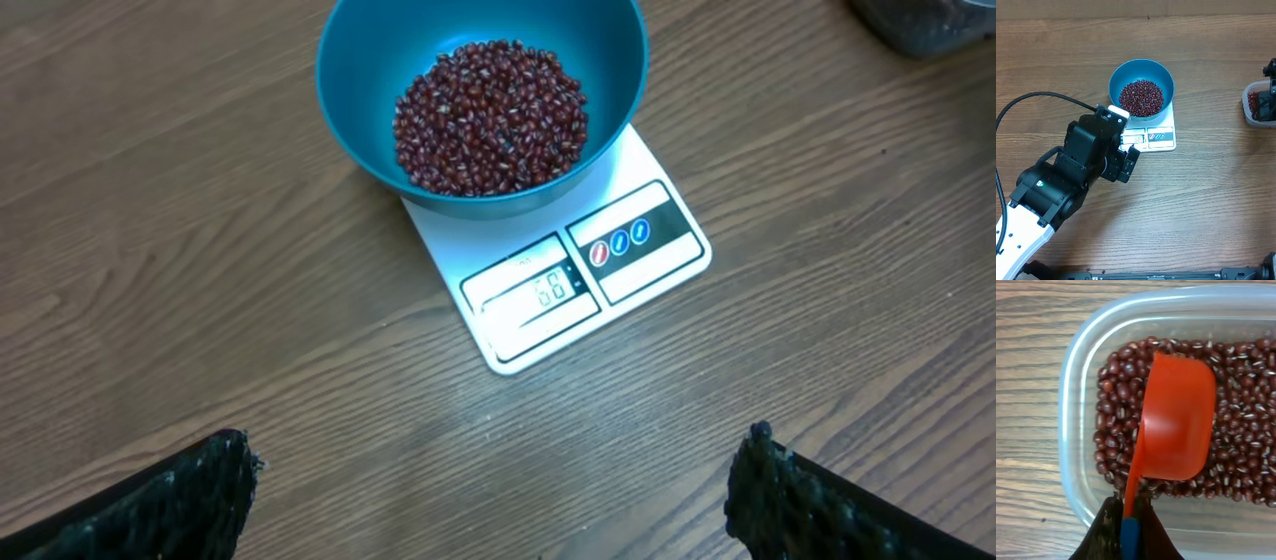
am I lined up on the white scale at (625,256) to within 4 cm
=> No
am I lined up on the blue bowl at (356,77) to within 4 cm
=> No
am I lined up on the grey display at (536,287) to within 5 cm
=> No
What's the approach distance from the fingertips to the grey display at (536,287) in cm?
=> 19.8 cm
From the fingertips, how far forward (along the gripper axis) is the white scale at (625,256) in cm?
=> 20.9 cm
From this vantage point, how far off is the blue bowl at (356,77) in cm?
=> 28.3 cm
